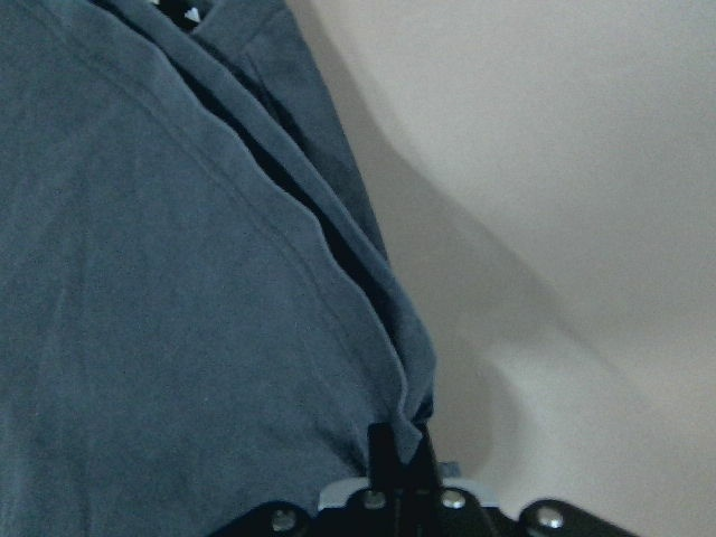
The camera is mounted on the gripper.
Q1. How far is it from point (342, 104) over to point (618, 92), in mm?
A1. 90 mm.

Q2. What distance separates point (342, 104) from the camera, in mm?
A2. 185 mm.

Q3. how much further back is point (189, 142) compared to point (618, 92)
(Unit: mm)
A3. 35 mm.

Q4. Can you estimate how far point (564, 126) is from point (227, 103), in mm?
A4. 117 mm.

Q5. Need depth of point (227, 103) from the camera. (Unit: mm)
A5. 188 mm.

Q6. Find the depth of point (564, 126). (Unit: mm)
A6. 164 mm.

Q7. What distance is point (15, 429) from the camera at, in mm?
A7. 217 mm.

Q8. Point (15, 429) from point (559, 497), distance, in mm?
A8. 216 mm.

